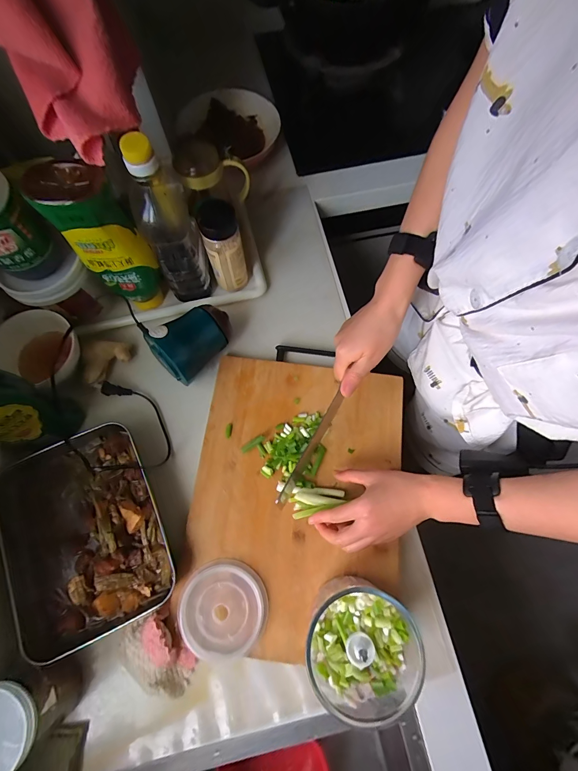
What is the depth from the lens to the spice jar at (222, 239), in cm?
54.1
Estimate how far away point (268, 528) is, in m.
0.468
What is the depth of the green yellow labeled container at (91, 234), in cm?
47.8
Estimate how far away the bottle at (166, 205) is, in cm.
48.8
